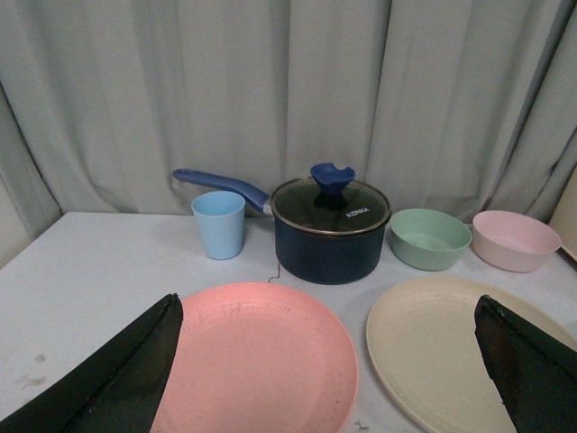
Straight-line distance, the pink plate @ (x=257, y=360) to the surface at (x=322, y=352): 0.071 metres.
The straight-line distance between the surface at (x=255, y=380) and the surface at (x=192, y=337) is 0.093 metres.
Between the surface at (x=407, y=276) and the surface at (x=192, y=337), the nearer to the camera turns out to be the surface at (x=192, y=337).
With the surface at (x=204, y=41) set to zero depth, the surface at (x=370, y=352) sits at -0.089 metres.
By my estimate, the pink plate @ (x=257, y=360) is 0.388 metres from the camera.
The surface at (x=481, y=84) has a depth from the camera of 0.503 metres.
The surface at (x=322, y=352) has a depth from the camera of 0.395 metres.
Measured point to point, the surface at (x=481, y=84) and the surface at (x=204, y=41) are 0.387 metres apart.
